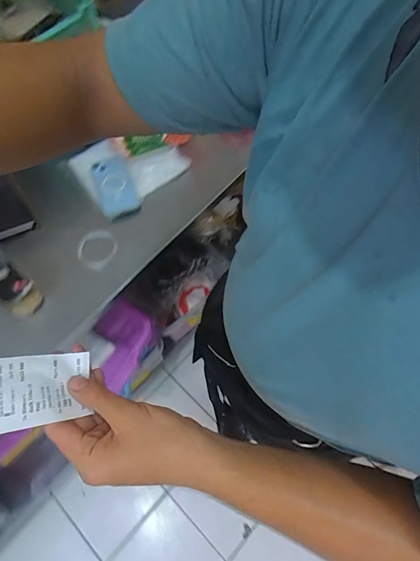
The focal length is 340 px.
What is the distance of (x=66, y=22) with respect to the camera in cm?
74.4

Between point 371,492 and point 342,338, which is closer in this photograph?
point 342,338

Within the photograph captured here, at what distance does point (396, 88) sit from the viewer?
0.611 ft

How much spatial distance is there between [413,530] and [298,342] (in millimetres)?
167

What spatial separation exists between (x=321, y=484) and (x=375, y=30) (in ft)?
1.068

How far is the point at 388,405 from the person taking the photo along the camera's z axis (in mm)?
208

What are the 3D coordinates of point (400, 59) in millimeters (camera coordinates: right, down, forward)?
(106, -123, 187)

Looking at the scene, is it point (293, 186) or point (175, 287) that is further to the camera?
point (175, 287)

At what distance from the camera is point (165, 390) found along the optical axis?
1391 millimetres

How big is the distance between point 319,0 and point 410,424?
0.857ft

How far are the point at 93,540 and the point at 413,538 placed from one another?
132.4 centimetres

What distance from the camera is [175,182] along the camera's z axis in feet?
2.576

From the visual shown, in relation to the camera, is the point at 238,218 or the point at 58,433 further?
the point at 238,218

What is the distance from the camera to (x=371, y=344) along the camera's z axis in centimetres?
21.3

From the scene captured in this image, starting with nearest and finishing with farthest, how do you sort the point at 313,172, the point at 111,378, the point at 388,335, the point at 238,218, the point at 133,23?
the point at 388,335 < the point at 313,172 < the point at 133,23 < the point at 111,378 < the point at 238,218

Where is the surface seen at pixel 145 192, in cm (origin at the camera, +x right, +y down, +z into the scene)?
(-14.7, -19.8, 76.3)

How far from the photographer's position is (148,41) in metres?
0.253

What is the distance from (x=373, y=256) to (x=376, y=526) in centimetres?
22.0

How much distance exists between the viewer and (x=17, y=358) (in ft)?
0.890

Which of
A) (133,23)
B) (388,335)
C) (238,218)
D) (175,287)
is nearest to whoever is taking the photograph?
(388,335)

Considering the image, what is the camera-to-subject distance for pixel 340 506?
0.273 meters

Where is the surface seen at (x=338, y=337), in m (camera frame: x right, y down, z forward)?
(0.090, 0.040, 0.236)

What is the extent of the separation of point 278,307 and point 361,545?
19.9cm
